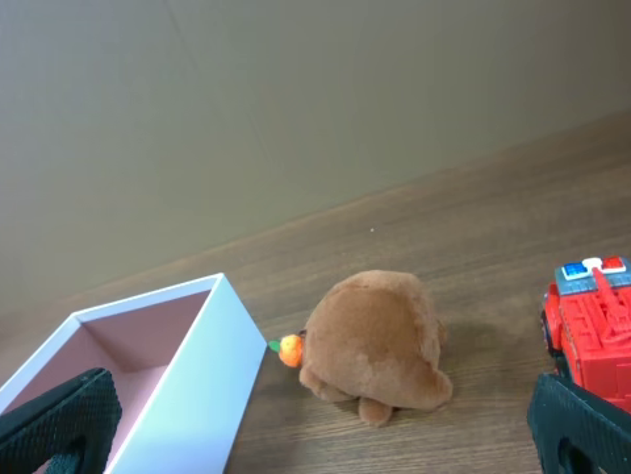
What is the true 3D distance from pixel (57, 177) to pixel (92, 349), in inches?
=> 13.9
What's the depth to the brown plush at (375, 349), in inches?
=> 10.5
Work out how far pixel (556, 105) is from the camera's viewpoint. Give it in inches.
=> 21.2
